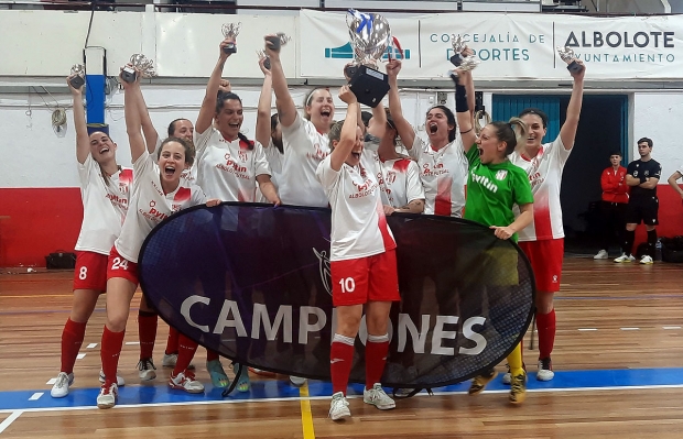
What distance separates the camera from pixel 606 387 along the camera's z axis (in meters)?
4.06

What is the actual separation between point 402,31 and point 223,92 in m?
7.30

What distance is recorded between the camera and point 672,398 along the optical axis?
383 centimetres

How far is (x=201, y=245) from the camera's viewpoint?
13.0 feet

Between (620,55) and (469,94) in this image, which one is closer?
(469,94)

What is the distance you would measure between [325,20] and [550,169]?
24.6 feet

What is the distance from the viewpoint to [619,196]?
11.3 m

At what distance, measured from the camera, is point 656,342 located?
5.23 meters

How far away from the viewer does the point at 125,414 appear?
3.64 m

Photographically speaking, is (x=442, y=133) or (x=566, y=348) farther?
(x=566, y=348)

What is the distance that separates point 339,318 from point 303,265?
0.54 m

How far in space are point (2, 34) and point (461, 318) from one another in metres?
9.92

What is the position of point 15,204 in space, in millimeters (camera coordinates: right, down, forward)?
(-5448, -258, 10703)

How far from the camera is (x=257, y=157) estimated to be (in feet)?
13.9

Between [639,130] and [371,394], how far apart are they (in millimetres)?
10023

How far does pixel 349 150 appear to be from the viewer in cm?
339

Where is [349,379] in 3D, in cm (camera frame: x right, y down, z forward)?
(5, 98, 391)

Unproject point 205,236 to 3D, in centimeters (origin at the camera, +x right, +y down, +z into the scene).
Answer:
(-84, 10, 397)

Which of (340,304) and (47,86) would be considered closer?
(340,304)

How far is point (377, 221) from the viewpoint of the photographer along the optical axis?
3.61 meters

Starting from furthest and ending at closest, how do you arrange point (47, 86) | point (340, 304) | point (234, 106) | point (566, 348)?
point (47, 86)
point (566, 348)
point (234, 106)
point (340, 304)

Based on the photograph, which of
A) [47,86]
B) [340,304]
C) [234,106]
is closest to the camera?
[340,304]

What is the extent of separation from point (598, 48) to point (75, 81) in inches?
392
